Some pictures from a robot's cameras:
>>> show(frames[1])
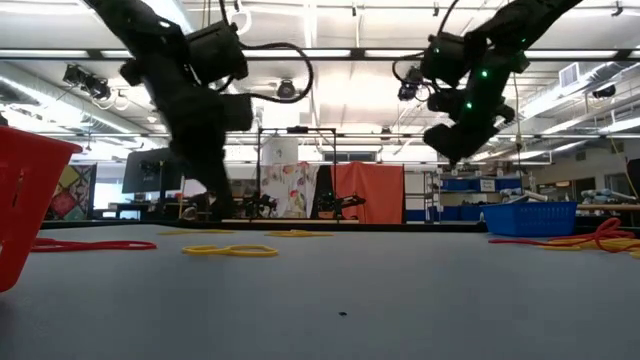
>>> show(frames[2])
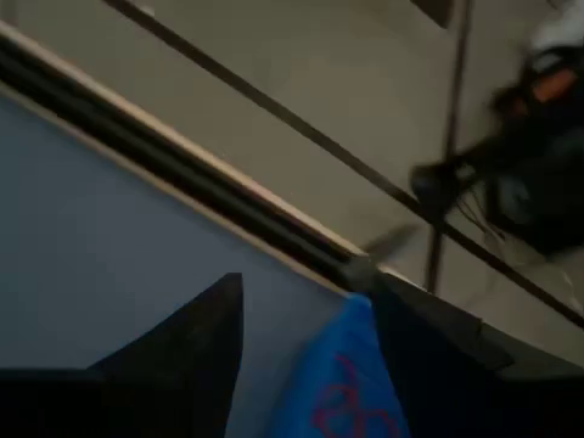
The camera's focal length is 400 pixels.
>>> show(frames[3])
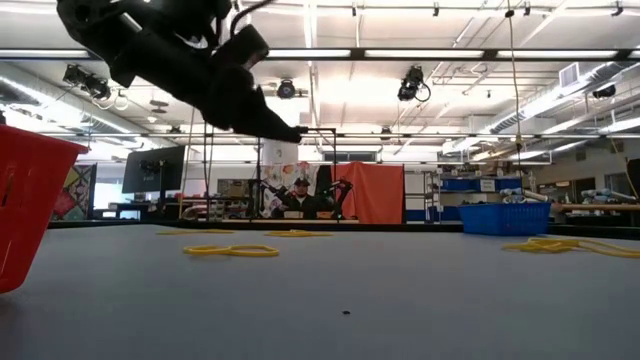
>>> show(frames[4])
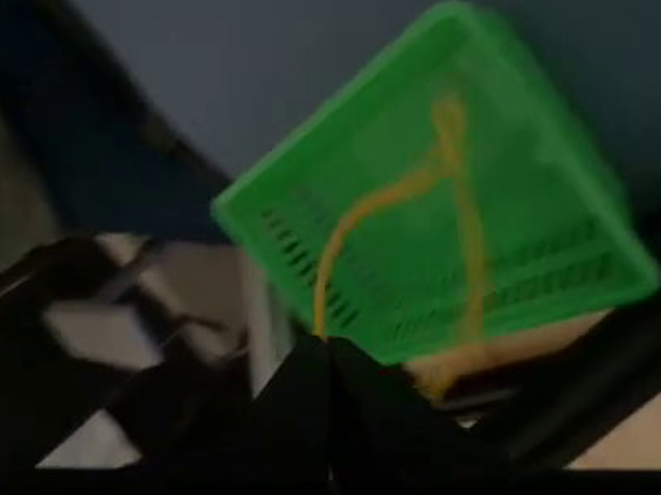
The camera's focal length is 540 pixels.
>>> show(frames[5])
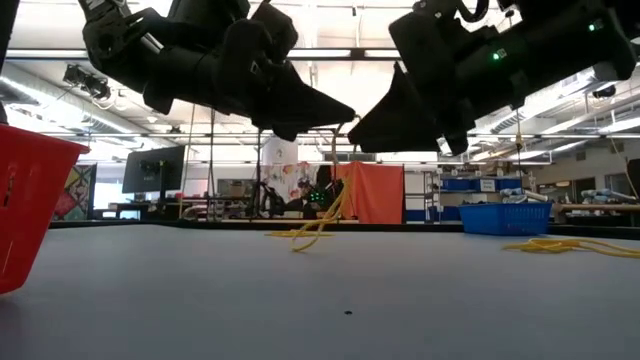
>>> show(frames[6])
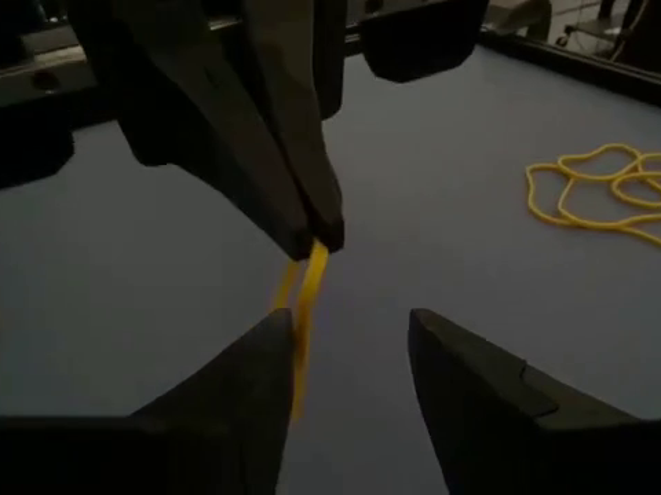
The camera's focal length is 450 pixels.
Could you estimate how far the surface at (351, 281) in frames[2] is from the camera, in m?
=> 0.277m
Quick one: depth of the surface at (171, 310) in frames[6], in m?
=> 0.254m
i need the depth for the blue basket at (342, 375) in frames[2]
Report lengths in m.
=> 0.261m
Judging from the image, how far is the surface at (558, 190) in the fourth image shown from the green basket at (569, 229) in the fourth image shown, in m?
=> 0.017m
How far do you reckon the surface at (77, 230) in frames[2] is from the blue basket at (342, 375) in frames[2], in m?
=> 0.187m
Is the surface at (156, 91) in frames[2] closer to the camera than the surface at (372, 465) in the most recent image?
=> no
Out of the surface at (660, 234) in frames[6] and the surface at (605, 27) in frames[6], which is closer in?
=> the surface at (660, 234) in frames[6]
